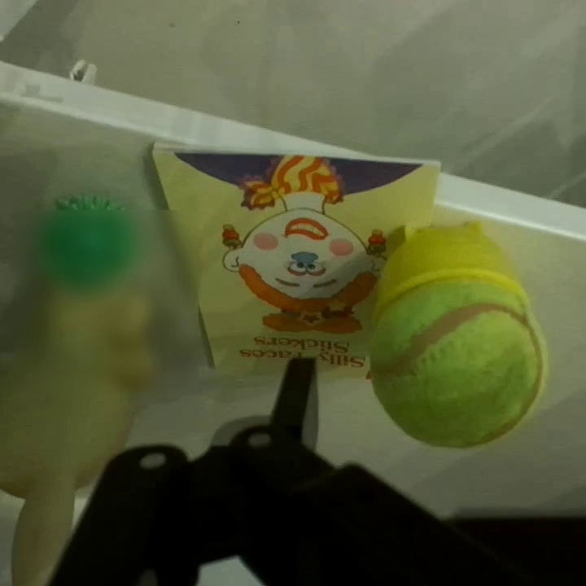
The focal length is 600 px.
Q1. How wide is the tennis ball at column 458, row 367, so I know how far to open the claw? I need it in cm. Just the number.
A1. 5.9

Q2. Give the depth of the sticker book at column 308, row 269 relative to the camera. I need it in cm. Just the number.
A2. 25.8

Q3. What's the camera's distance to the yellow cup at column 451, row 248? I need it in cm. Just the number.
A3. 21.8

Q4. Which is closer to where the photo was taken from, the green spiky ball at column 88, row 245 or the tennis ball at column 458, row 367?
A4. tennis ball

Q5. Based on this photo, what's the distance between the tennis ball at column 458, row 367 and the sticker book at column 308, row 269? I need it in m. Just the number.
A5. 0.094

